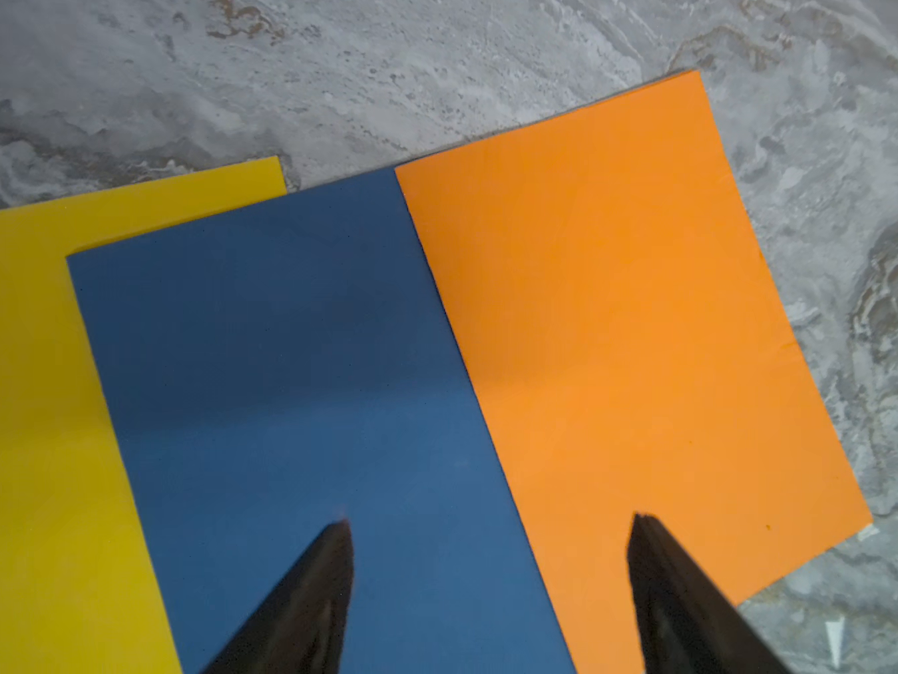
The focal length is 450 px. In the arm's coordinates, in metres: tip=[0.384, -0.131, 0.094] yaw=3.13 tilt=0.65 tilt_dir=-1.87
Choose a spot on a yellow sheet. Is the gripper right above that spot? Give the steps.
Yellow sheet: at (7, 567)
Going straight down, the gripper lands at: (448, 458)
Error right in the image ≈ -0.137 m
Error up in the image ≈ -0.024 m
Image right, in the arm's axes = (cos(yaw), sin(yaw)) = (cos(3.13), sin(3.13)) = (-1.000, 0.012)
Image up, in the arm's axes = (-sin(yaw), cos(yaw)) = (-0.012, -1.000)
Move = error right × image right + error up × image up = -0.137 × (-1.000, 0.012) + (-0.024) × (-0.012, -1.000) = (0.137, 0.022) m
Target = tip + move = (0.384, -0.131) + (0.137, 0.022) = (0.521, -0.109) m
Distance to move = √(0.137² + 0.022²) = 0.139 m
Lined up (within 0.02 m)? 0.139 ≥ 0.02, so no
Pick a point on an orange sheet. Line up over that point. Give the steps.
Orange sheet: at (651, 403)
Going straight down, the gripper lands at: (448, 458)
Error right in the image ≈ 0.086 m
Error up in the image ≈ 0.017 m
Image right, in the arm's axes = (cos(yaw), sin(yaw)) = (cos(3.13), sin(3.13)) = (-1.000, 0.012)
Image up, in the arm's axes = (-sin(yaw), cos(yaw)) = (-0.012, -1.000)
Move = error right × image right + error up × image up = 0.086 × (-1.000, 0.012) + 0.017 × (-0.012, -1.000) = (-0.086, -0.016) m
Target = tip + move = (0.384, -0.131) + (-0.086, -0.016) = (0.298, -0.147) m
Distance to move = √((-0.086)² + (-0.016)²) = 0.087 m
Lined up before the move (within 0.02 m)? 0.087 ≥ 0.02, so no
